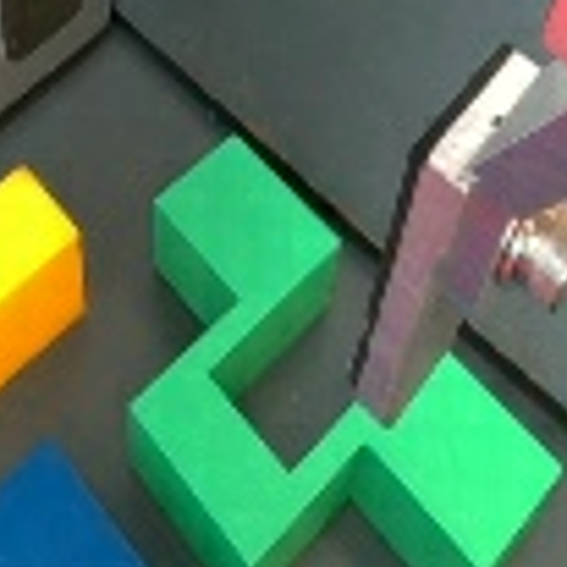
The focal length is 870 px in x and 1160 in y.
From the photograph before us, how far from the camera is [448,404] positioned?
31.1cm

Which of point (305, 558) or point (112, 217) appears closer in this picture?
point (305, 558)

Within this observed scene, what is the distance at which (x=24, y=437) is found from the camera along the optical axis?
0.32m

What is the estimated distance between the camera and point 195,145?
403 millimetres

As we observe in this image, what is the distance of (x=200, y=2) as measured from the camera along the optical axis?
1.329 feet

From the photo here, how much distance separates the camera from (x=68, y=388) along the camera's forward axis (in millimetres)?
329

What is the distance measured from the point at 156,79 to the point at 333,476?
0.640ft

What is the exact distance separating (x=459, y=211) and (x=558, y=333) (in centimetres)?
24.4

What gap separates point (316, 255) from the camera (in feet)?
1.11

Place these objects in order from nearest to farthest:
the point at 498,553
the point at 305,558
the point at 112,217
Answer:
the point at 498,553 < the point at 305,558 < the point at 112,217

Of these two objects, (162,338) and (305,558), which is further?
(162,338)

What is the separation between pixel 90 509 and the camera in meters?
0.27

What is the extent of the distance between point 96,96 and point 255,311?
0.14m

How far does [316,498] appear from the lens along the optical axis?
0.951ft

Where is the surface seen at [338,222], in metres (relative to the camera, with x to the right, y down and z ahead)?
(0.023, -0.020, 0.390)

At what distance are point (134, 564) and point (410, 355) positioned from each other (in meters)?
0.16

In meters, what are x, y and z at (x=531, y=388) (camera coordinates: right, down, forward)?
(0.096, 0.032, 0.359)

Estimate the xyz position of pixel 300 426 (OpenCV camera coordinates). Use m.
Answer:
(0.006, 0.041, 0.335)

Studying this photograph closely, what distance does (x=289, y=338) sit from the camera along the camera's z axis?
351 millimetres

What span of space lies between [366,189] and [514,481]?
0.12 metres

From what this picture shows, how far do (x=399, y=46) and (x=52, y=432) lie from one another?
0.17 metres

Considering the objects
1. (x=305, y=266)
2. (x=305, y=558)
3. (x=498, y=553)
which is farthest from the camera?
(x=305, y=266)
